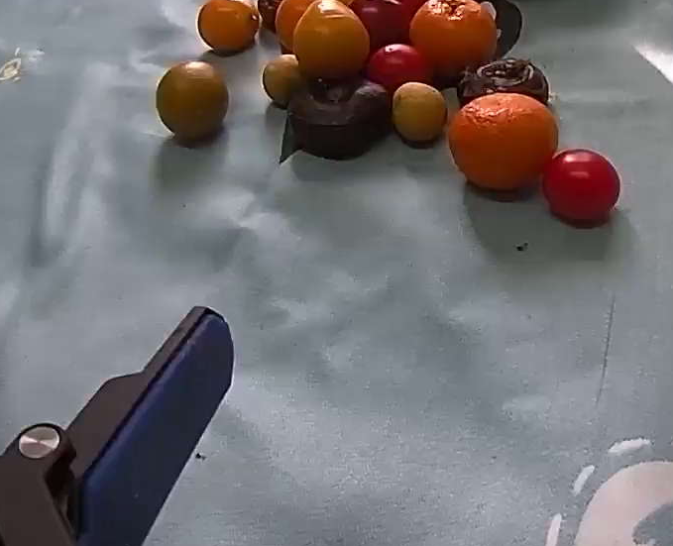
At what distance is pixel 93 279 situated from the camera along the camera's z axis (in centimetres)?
25.5

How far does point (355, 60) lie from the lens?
27.8 cm

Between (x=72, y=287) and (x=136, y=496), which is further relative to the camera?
(x=72, y=287)

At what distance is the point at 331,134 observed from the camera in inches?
10.41

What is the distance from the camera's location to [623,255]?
0.692ft

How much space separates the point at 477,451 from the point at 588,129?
0.159m

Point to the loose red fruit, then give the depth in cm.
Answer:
(582, 185), 21.5 cm

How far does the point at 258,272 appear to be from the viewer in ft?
0.802

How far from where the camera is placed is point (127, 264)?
25.7 centimetres

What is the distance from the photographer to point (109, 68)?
362mm

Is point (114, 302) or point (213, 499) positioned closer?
point (213, 499)

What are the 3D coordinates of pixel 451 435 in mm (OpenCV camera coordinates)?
(33, 52, 185)

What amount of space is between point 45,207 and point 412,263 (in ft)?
0.627

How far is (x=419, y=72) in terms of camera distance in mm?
277

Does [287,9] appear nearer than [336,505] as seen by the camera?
No

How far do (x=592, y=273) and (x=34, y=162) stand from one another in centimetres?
29.3

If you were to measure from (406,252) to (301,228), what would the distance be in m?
0.047

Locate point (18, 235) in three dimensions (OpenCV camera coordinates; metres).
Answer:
(-0.163, -0.010, 0.281)
